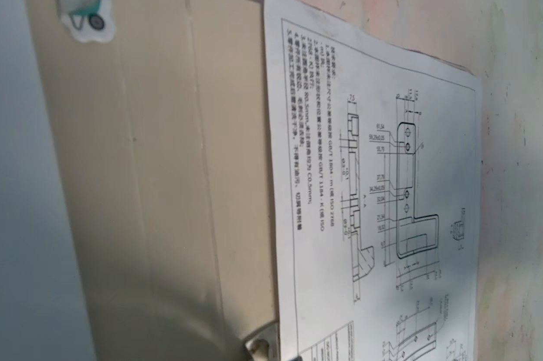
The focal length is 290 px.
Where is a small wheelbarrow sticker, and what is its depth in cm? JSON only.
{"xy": [83, 4], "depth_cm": 6.9}
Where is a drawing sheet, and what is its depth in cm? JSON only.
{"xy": [374, 112], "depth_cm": 14.4}
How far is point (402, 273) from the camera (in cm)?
17.0
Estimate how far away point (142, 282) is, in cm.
7.9
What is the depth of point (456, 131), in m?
0.207
